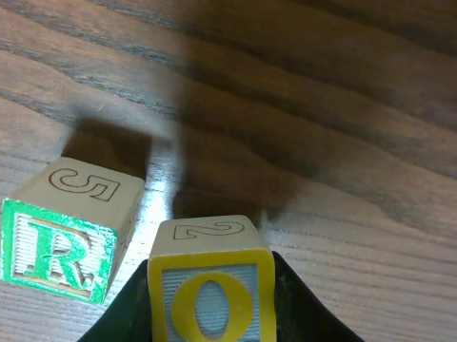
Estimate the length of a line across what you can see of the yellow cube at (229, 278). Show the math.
Physical span ≈ 3.2 cm
Opposite edges: (149, 280), (274, 278)
Span in the image = √((274 - 149)² + (280 - 278)²) = 125 px
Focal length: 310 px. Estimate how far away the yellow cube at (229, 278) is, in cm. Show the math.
Distance = focal length · physical span / span in the image = 310 · 3.2 / 125 = 7.9 cm
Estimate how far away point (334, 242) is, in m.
0.111
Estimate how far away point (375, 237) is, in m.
0.109
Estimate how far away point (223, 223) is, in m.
0.099
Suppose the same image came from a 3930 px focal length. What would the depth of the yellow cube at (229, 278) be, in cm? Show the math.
Distance = focal length · physical span / span in the image = 3930 · 3.2 / 125 = 100.6 cm
